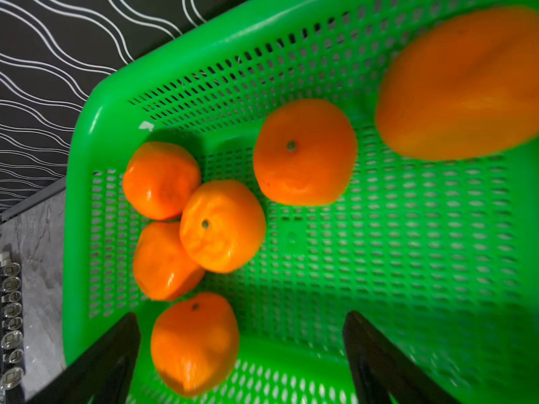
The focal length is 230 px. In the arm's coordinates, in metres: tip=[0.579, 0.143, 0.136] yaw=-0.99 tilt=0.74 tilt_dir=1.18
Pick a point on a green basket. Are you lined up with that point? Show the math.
Green basket: pixel (443, 246)
Spot straight below the gripper: (304, 277)
Offset right in the image ≈ 0.094 m
Offset up in the image ≈ 0.028 m
Image right, in the arm's axes = (cos(yaw), sin(yaw)) = (cos(-0.99), sin(-0.99)) = (0.549, -0.836)
Image up, in the arm's axes = (-sin(yaw), cos(yaw)) = (0.836, 0.549)
Move = offset right × image right + offset up × image up = 0.094 × (0.549, -0.836) + 0.028 × (0.836, 0.549) = (0.075, -0.063) m
New position = tip + move = (0.579, 0.143) + (0.075, -0.063) = (0.654, 0.080) m
Length of the move = √(0.075² + (-0.063)²) = 0.098 m
Lined up (within 0.02 m)? 0.098 ≥ 0.02, so no
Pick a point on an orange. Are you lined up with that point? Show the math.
Orange: pixel (306, 145)
Spot straight below the gripper: (304, 277)
Offset right in the image ≈ 0.017 m
Offset up in the image ≈ 0.087 m
Image right, in the arm's axes = (cos(yaw), sin(yaw)) = (cos(-0.99), sin(-0.99)) = (0.549, -0.836)
Image up, in the arm's axes = (-sin(yaw), cos(yaw)) = (0.836, 0.549)
Move = offset right × image right + offset up × image up = 0.017 × (0.549, -0.836) + 0.087 × (0.836, 0.549) = (0.082, 0.034) m
New position = tip + move = (0.579, 0.143) + (0.082, 0.034) = (0.661, 0.177) m
Length of the move = √(0.082² + 0.034²) = 0.089 m
Lined up (within 0.02 m)? 0.089 ≥ 0.02, so no
